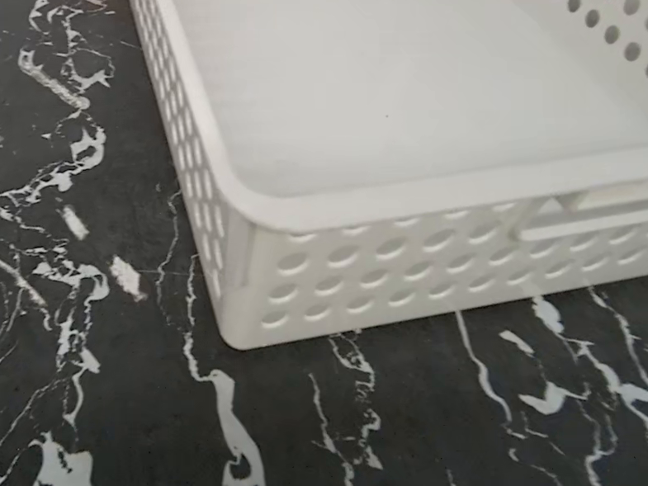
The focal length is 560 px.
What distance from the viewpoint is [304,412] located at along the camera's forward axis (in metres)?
0.193

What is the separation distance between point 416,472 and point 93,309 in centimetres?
11.9

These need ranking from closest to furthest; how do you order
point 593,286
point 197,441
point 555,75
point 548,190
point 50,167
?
point 548,190
point 197,441
point 50,167
point 593,286
point 555,75

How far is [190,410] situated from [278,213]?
3.34 inches

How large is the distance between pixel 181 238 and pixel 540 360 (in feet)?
0.450

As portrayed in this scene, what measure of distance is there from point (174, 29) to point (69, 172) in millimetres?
95

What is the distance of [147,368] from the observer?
186 mm

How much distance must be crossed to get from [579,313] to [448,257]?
8.2 cm

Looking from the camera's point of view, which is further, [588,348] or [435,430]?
[588,348]

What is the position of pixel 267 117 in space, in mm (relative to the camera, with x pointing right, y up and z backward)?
(-30, 57, -271)

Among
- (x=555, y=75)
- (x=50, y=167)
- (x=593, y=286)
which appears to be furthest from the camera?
(x=555, y=75)

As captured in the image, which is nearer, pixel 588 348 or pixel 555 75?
pixel 588 348

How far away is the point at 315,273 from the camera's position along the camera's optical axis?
0.551ft

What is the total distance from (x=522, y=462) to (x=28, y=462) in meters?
0.156

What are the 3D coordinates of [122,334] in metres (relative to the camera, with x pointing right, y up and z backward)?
(-0.073, -0.031, -0.191)

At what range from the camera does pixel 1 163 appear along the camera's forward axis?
22.3cm

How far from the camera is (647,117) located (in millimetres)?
318

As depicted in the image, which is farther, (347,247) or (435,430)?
(435,430)

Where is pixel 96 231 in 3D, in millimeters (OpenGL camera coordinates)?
(-94, 4, -214)

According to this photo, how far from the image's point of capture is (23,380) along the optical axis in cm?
17.1

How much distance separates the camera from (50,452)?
0.529 ft

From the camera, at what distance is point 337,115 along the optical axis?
28.1 centimetres

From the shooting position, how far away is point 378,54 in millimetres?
319
